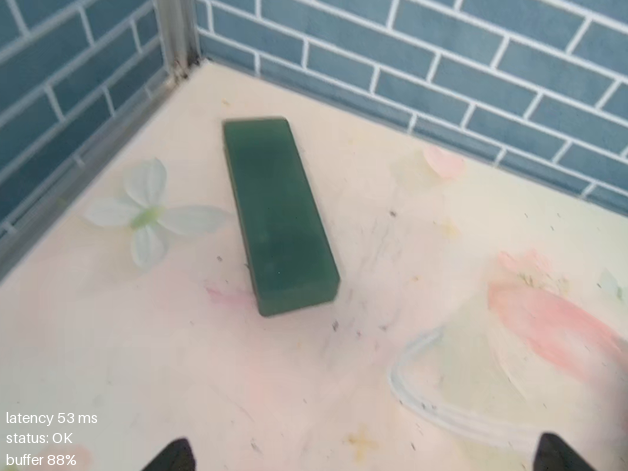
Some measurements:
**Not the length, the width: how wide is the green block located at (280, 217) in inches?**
2.7

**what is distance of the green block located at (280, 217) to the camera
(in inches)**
13.8

